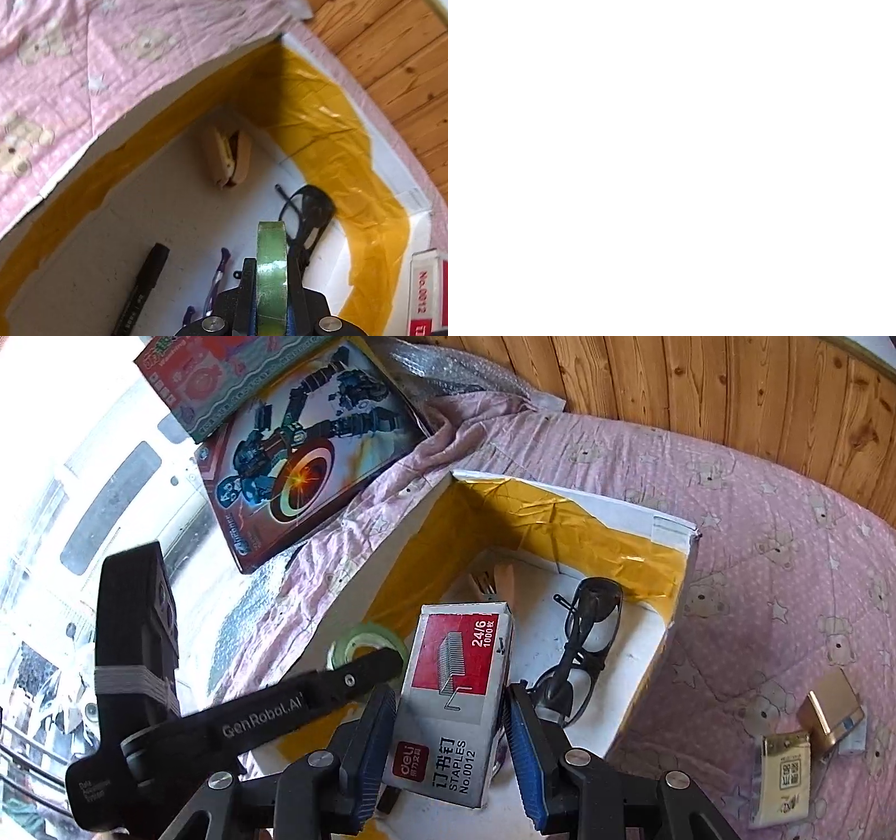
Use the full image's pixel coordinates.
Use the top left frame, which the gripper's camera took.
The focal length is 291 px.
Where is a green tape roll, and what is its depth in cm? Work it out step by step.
Position in the image: (272, 266)
Opposite edges: (256, 281), (287, 281)
Span in the image = 287 − 256 = 31 px
True span ≈ 1.0 cm
Depth = focal length × true span / span in the image = 291 × 1.0 / 31 = 9.4 cm
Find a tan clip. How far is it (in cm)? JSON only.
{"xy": [227, 158], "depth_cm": 25.9}
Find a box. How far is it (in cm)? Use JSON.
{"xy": [37, 205], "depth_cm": 8.4}
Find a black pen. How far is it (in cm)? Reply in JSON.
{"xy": [142, 290], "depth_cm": 18.7}
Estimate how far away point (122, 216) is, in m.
0.21
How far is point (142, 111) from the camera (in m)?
0.13
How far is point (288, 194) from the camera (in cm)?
30.8
